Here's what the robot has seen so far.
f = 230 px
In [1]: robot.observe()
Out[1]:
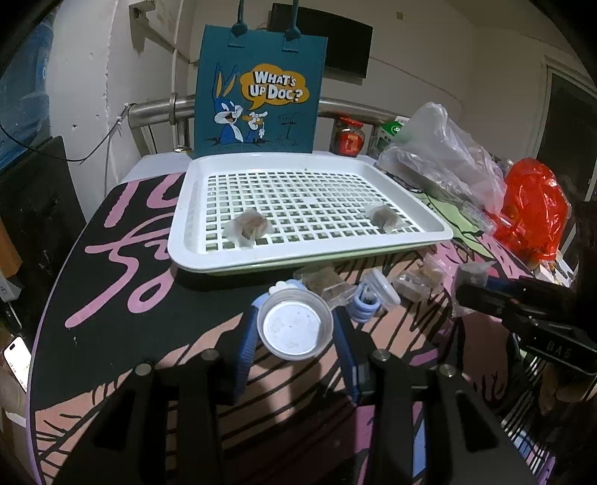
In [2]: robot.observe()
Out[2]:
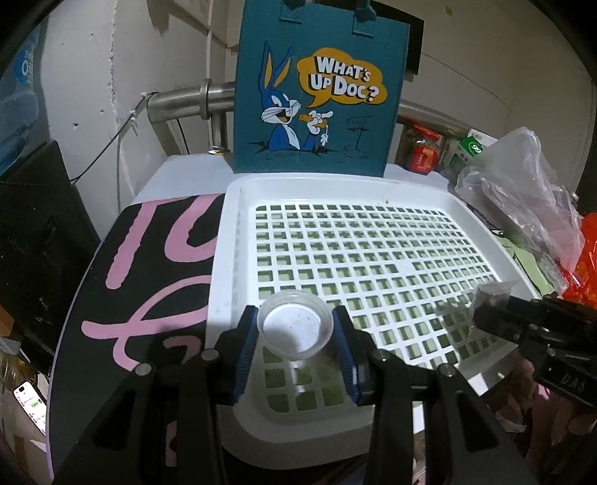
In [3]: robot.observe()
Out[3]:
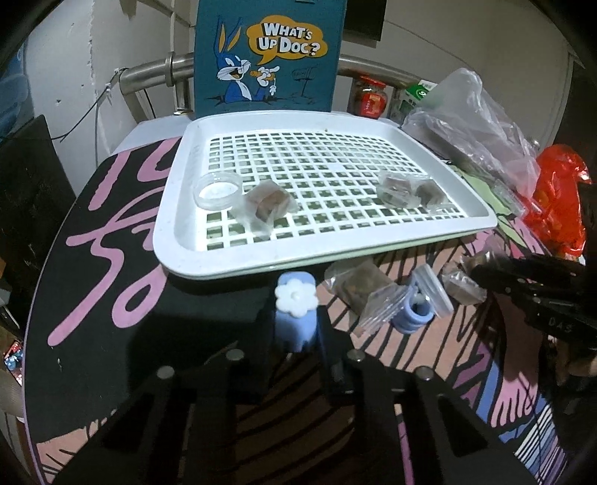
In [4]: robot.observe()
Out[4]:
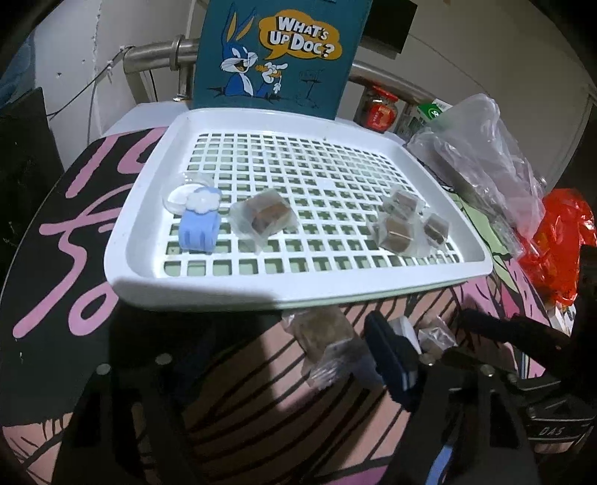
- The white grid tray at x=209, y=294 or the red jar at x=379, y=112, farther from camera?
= red jar
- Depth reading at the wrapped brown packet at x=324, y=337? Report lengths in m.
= 0.111
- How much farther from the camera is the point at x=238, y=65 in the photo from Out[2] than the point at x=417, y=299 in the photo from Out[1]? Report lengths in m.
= 0.048
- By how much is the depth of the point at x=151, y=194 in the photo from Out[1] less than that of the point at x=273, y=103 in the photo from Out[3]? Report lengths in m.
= 0.068
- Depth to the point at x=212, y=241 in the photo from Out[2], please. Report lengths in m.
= 0.210
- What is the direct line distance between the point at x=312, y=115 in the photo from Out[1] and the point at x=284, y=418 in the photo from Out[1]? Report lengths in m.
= 0.506
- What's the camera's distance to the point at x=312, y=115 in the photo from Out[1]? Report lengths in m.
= 0.428
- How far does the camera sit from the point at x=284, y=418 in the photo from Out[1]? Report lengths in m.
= 0.111
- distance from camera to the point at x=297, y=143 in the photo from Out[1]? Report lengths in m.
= 0.461
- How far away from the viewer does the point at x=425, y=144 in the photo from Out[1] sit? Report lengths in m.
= 0.402
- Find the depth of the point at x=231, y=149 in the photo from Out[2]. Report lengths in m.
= 0.399
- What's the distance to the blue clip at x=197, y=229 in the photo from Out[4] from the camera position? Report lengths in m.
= 0.118
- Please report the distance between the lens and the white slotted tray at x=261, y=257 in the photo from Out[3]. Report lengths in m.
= 0.111
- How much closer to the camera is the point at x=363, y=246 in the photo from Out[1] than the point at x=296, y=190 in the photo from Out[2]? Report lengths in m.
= 0.065
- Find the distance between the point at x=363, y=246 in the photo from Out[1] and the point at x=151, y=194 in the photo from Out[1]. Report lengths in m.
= 0.299
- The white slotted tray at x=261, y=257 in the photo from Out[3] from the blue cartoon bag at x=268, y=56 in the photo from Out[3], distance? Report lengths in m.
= 0.385
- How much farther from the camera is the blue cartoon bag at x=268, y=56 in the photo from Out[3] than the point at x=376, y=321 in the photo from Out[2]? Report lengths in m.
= 0.137
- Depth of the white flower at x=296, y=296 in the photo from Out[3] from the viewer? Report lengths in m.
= 0.113
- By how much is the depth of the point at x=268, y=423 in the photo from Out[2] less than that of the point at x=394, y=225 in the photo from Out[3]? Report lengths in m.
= 0.040
